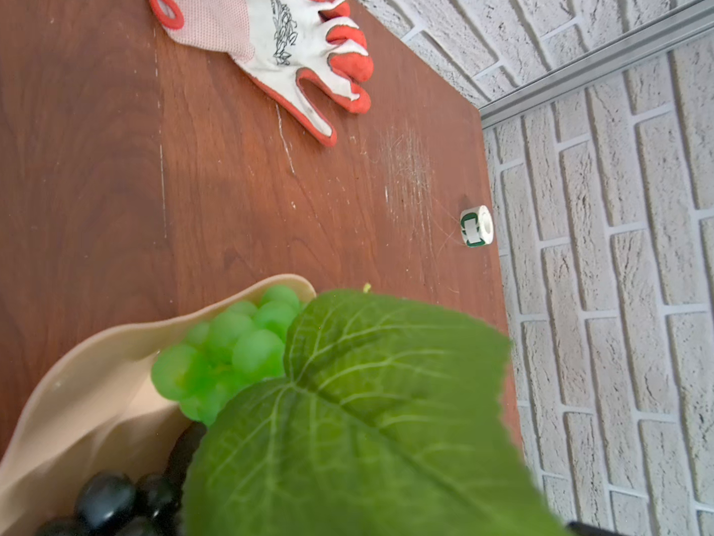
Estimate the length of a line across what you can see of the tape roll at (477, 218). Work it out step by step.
Actual size ≈ 5.3 cm
Edge pixels: (473, 208), (481, 245)
Apparent size = √((481 − 473)² + (245 − 208)²) = 38 px
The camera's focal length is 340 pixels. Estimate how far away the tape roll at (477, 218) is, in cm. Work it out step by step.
Distance = focal length × actual size / apparent size = 340 × 5.3 / 38 = 47.4 cm
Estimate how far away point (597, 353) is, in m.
0.552
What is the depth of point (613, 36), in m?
0.513
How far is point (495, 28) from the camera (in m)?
0.463
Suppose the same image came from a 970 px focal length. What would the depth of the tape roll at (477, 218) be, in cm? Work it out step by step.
Distance = focal length × actual size / apparent size = 970 × 5.3 / 38 = 135.3 cm
